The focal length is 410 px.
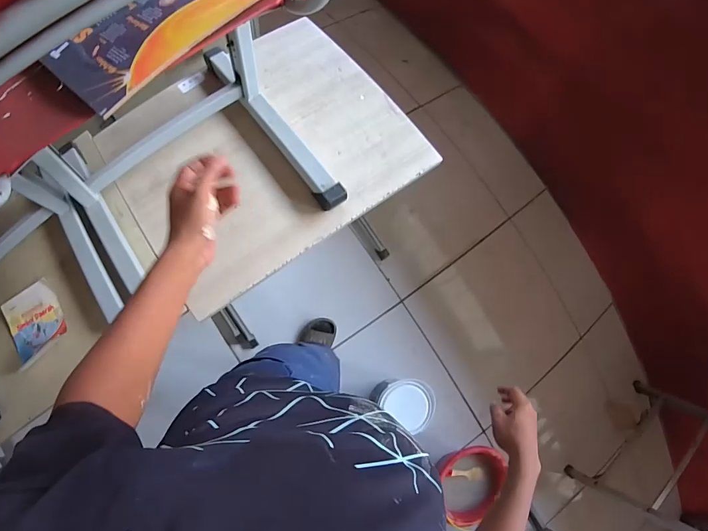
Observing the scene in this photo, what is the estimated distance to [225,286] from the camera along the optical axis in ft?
2.386

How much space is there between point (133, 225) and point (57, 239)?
0.180m

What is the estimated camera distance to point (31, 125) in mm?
347

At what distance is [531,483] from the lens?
18.18 inches

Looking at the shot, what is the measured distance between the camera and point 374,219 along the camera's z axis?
2.863m

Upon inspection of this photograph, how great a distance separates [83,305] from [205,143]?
41.4 cm

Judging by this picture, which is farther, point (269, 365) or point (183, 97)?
point (183, 97)

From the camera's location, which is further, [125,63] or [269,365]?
[269,365]

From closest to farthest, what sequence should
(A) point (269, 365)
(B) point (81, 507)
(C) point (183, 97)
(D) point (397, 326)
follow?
1. (B) point (81, 507)
2. (A) point (269, 365)
3. (C) point (183, 97)
4. (D) point (397, 326)

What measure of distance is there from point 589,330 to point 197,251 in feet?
5.471

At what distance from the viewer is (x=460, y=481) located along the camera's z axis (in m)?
1.235

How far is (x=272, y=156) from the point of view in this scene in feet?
2.576

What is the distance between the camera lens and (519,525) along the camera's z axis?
0.412 metres

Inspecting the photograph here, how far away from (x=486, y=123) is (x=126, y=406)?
169.8 cm

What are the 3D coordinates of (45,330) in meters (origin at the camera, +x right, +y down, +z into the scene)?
(-0.631, 0.129, 0.658)

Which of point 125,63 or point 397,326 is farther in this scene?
point 397,326

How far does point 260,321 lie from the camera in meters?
1.345

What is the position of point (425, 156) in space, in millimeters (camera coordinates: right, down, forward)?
(157, -231, 844)

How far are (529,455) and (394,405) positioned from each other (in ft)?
2.367

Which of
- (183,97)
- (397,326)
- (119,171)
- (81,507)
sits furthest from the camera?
(397,326)

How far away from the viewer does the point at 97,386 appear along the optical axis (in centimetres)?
32.6

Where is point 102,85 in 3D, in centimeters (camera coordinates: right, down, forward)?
(-26.3, -20.3, 35.0)

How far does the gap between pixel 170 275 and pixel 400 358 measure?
113.8 centimetres
